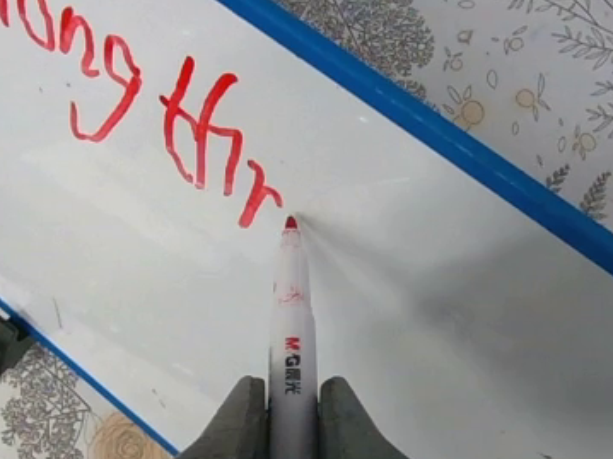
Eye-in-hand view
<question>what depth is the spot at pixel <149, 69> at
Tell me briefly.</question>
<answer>Looks like 19.8 centimeters.</answer>
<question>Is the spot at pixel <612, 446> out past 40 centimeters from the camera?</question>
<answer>no</answer>
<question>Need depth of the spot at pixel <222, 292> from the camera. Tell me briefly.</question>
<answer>Somewhere near 23.0 centimeters.</answer>
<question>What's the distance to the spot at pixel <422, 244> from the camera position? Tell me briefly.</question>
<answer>17.3 centimeters or so.</answer>
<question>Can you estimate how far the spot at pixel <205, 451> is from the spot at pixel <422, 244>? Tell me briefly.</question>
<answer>Estimated: 8.8 centimeters.</answer>
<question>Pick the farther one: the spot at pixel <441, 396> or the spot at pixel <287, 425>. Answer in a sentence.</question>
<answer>The spot at pixel <441, 396>, it's more distant.</answer>
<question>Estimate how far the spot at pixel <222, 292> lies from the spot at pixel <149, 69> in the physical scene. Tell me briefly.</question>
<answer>Somewhere around 7.1 centimeters.</answer>
